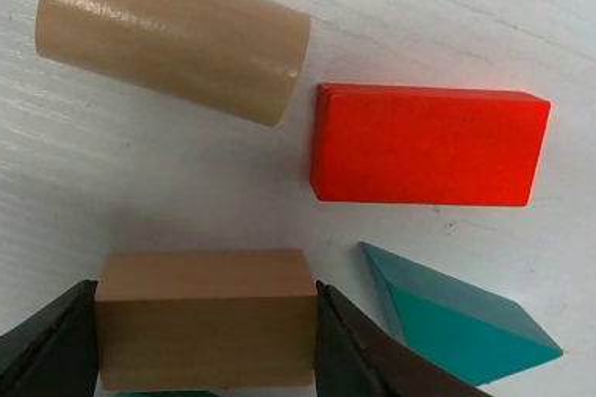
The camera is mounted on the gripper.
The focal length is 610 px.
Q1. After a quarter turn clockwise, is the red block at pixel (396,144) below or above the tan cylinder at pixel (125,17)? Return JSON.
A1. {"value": "below"}

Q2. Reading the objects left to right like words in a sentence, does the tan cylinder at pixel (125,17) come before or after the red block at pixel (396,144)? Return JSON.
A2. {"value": "before"}

